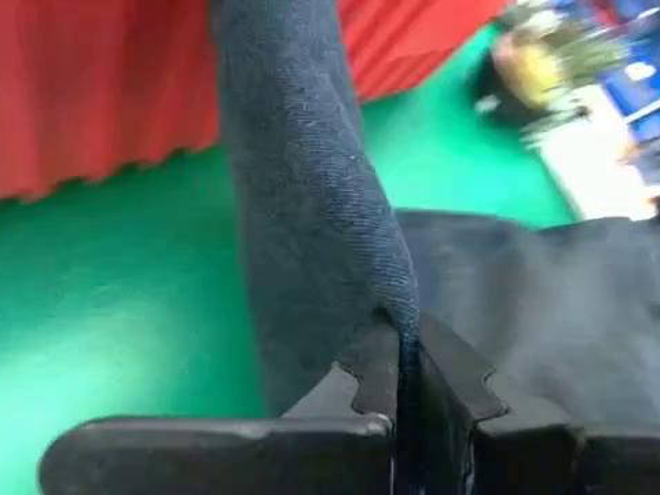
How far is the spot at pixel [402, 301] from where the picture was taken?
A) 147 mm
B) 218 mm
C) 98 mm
C)
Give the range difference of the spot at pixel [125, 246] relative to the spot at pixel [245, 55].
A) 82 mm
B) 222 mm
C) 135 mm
C)
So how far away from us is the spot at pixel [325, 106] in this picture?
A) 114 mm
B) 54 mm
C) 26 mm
A)
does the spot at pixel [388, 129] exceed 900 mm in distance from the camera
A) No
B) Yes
A)
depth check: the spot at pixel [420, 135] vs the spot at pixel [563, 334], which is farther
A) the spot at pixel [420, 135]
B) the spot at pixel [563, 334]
A)
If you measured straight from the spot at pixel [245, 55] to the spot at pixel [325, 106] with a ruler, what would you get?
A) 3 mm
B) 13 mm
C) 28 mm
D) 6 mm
C)
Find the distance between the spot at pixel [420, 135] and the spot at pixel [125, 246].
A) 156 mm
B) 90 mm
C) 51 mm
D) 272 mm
D)
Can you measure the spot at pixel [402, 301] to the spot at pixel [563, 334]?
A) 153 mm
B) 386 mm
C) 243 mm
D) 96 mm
C)
